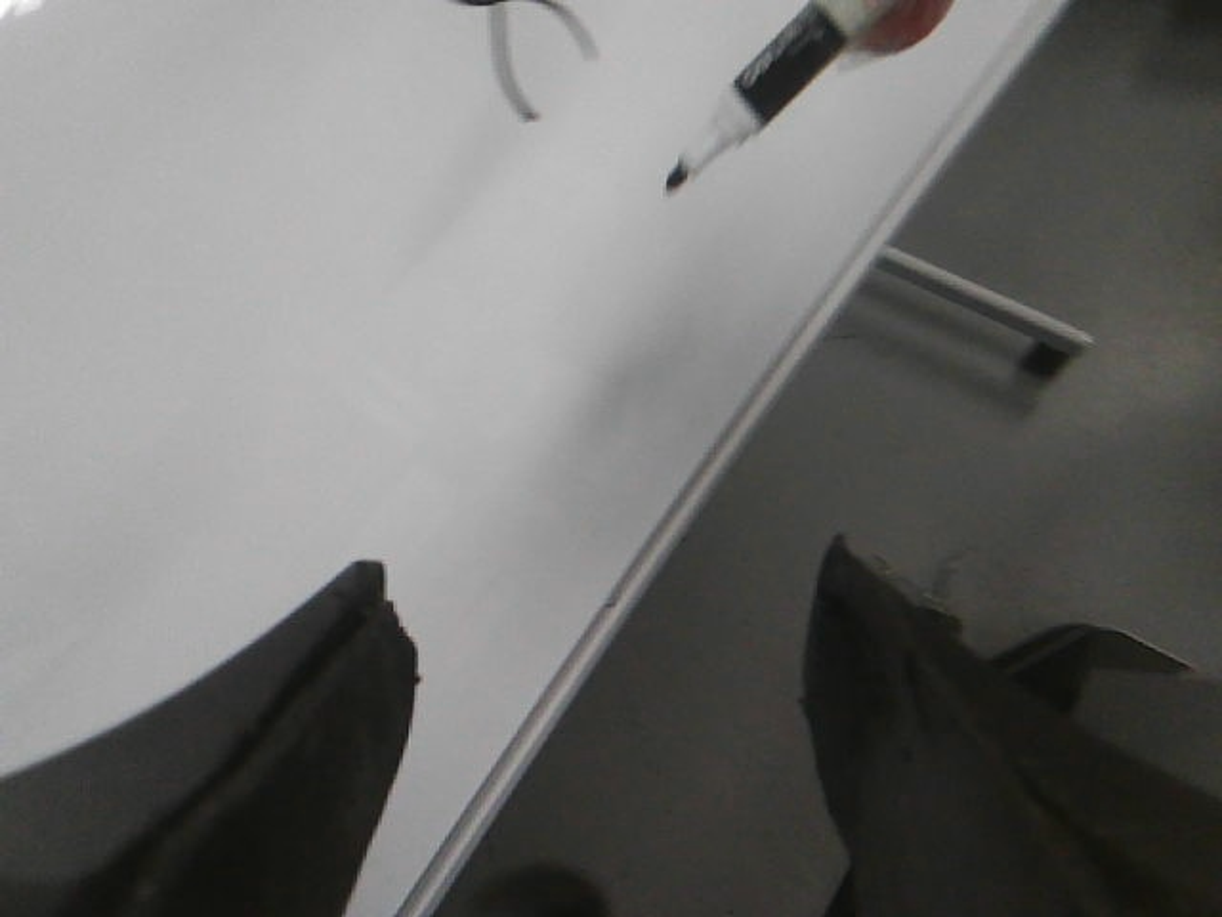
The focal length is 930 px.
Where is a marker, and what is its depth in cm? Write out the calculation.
Position in the image: (760, 94)
Edge pixels: (751, 64), (788, 103)
Size in pixels = sqrt((788 - 751)^2 + (103 - 64)^2) = 54 px
Physical size: about 1.4 cm
Distance = focal length * physical size / size in pixels = 930 * 1.4 / 54 = 24.1 cm
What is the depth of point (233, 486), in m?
0.328
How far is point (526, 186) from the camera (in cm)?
38.0
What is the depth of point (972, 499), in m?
1.190
